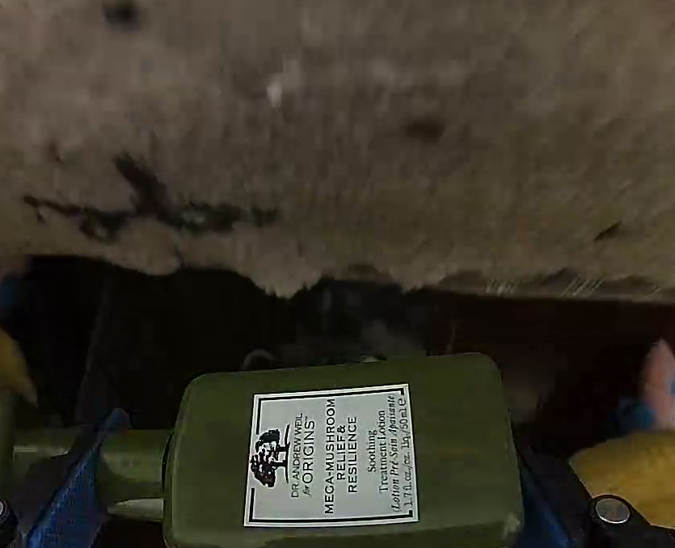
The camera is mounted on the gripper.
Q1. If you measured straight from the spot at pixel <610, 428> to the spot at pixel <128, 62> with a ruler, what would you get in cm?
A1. Measured in 3D, the distance from the spot at pixel <610, 428> to the spot at pixel <128, 62> is 39.5 cm.

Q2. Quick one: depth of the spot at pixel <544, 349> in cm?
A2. The spot at pixel <544, 349> lies at roughly 39.8 cm from the camera.

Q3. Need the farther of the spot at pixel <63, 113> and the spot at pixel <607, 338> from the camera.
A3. Of the spot at pixel <63, 113> and the spot at pixel <607, 338>, the one sitting further away is the spot at pixel <607, 338>.

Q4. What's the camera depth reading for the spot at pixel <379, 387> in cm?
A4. Along the camera's viewing axis, the spot at pixel <379, 387> is 9.4 cm out.

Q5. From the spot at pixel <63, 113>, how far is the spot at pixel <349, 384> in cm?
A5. The Euclidean distance from the spot at pixel <63, 113> to the spot at pixel <349, 384> measures 9.4 cm.

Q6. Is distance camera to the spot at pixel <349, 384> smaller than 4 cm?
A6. no

